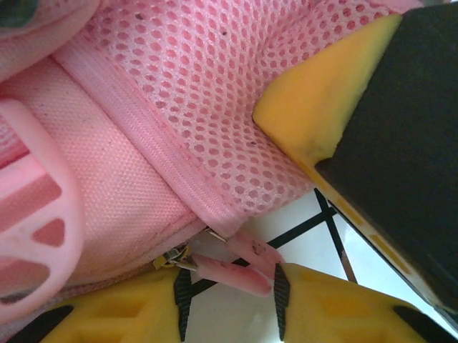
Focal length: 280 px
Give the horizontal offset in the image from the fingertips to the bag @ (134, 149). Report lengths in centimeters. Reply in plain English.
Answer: Measured left/right from the fingertips, the bag @ (134, 149) sits 2.2 cm to the left.
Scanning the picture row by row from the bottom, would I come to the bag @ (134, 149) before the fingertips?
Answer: No.
